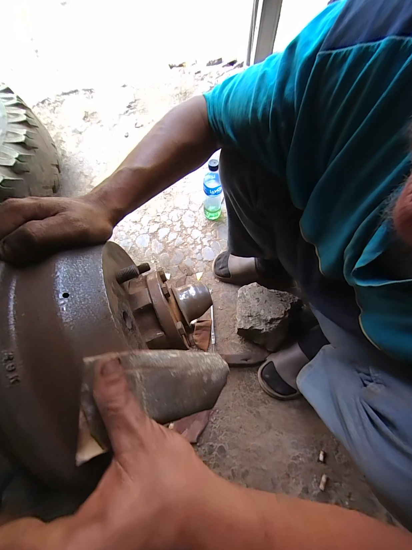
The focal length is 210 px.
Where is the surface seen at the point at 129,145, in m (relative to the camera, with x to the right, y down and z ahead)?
(-0.353, -0.597, 0.980)

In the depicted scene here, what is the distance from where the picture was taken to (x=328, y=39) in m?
0.170

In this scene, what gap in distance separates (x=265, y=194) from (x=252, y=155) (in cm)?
6.8

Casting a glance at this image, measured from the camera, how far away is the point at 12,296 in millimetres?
165

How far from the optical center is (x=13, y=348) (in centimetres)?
14.8

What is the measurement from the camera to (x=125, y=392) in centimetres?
15.4

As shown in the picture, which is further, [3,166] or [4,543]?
[3,166]

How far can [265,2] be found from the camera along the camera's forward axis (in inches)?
22.92

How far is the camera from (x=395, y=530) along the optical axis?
180 mm

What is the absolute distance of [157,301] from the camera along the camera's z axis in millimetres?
241

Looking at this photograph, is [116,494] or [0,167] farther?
[0,167]

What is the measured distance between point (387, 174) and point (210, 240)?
621mm

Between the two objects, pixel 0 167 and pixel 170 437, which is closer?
pixel 170 437

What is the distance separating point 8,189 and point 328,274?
34.06 inches

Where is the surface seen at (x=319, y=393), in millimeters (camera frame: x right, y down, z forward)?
(212, 222, 397)

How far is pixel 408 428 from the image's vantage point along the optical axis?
21.5 centimetres

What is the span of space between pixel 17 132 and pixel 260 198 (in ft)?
2.655

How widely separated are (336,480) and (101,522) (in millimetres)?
670

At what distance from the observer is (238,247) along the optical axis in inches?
21.48

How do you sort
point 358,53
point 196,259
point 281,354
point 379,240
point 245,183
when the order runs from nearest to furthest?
1. point 358,53
2. point 379,240
3. point 245,183
4. point 281,354
5. point 196,259

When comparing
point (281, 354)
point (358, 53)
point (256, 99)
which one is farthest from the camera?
point (281, 354)

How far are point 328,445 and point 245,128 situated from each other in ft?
2.425

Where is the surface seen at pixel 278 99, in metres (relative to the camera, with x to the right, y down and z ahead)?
(0.075, -0.181, 0.219)
